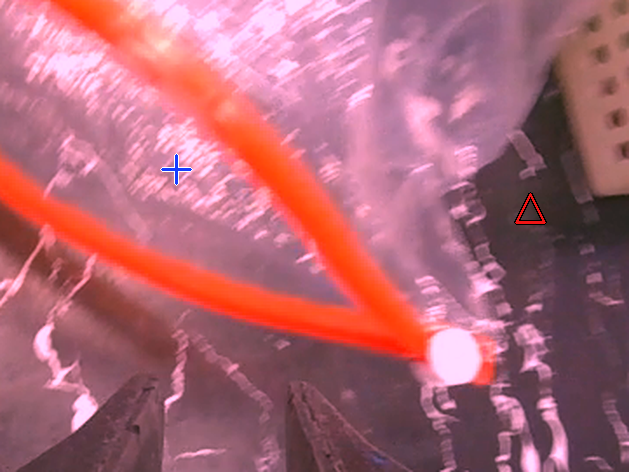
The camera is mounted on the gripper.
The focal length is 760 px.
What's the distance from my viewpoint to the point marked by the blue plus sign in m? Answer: Around 0.253m.
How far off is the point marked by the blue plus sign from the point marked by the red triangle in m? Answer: Around 0.169m.
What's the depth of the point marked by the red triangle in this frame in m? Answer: Around 0.345m.
